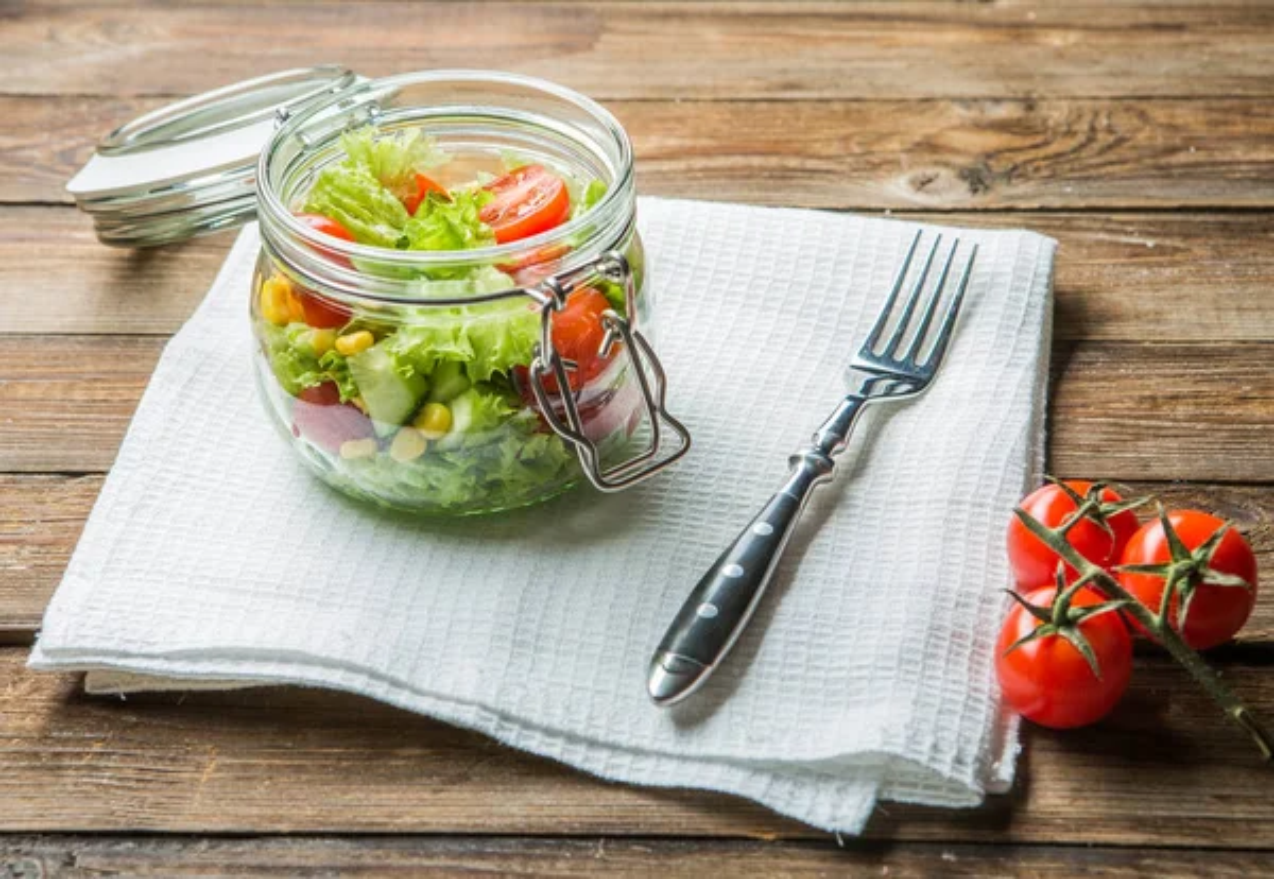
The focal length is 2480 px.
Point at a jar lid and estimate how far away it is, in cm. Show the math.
Location: (194, 160)
Edge pixels: (94, 219), (347, 69)
Size in pixels = √((347 − 94)² + (219 − 69)²) = 294 px
Real size ≈ 10.9 cm
Distance from the camera = focal length × real size / size in pixels = 2480 × 10.9 / 294 = 91.9 cm
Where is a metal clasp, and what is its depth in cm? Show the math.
Location: (638, 364)
Edge pixels: (572, 270), (633, 483)
Size in pixels = √((633 − 572)² + (483 − 270)²) = 222 px
Real size ≈ 6.7 cm
Distance from the camera = focal length × real size / size in pixels = 2480 × 6.7 / 222 = 74.8 cm
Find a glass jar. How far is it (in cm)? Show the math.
Location: (459, 319)
Edge pixels: (345, 90), (553, 493)
Size in pixels = √((553 − 345)² + (493 − 90)²) = 454 px
Real size ≈ 13.8 cm
Distance from the camera = focal length × real size / size in pixels = 2480 × 13.8 / 454 = 75.4 cm
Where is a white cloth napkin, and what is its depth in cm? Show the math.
Location: (625, 557)
Edge pixels: (64, 582), (1033, 480)
Size in pixels = √((1033 − 64)² + (582 − 480)²) = 974 px
Real size ≈ 29.8 cm
Distance from the camera = focal length × real size / size in pixels = 2480 × 29.8 / 974 = 75.9 cm
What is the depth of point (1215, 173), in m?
0.974
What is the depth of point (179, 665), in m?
0.725
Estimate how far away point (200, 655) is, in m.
0.726
